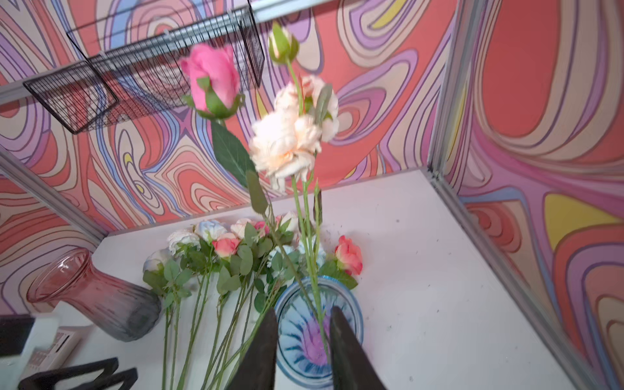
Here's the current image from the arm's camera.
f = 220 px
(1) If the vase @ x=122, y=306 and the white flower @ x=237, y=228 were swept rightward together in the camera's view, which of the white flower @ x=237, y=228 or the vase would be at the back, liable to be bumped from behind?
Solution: the vase
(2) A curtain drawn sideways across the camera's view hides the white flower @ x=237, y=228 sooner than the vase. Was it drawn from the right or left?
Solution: right
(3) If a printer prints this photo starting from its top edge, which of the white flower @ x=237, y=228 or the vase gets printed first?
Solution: the white flower
